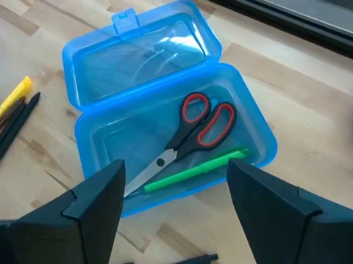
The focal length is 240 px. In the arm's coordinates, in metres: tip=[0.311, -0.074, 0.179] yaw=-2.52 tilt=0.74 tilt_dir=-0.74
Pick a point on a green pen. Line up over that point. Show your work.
Green pen: pixel (196, 170)
Spot straight below the gripper: (198, 202)
Offset right in the picture ≈ 0.000 m
Offset up in the picture ≈ 0.037 m
Picture right, in the arm's axes = (cos(yaw), sin(yaw)) = (cos(-2.52), sin(-2.52)) = (-0.813, -0.582)
Picture up, in the arm's axes = (-sin(yaw), cos(yaw)) = (0.582, -0.813)
Move = offset right × picture right + offset up × picture up = 0.000 × (-0.813, -0.582) + 0.037 × (0.582, -0.813) = (0.022, -0.030) m
Target = tip + move = (0.311, -0.074) + (0.022, -0.030) = (0.333, -0.104) m
Length of the move = √(0.022² + (-0.030)²) = 0.037 m
Already lined up (within 0.02 m)? 0.037 ≥ 0.02, so no
